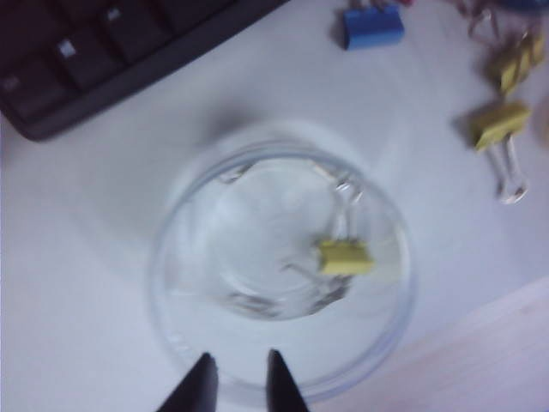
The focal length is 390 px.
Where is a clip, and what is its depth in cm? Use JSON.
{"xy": [371, 26], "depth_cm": 17.5}
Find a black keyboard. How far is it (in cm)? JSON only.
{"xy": [75, 56], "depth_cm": 15.9}
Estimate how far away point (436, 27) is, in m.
0.185
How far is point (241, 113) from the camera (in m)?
0.189
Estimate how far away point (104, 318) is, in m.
0.208
